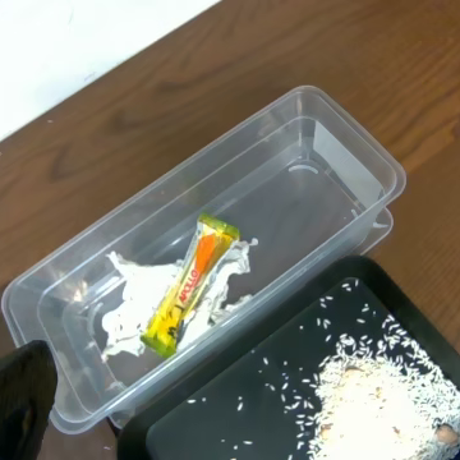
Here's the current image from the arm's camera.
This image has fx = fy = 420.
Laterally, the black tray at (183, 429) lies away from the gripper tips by 6.5 centimetres left.
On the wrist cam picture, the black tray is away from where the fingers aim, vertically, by 24.4 centimetres down.
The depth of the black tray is 36.7 centimetres.
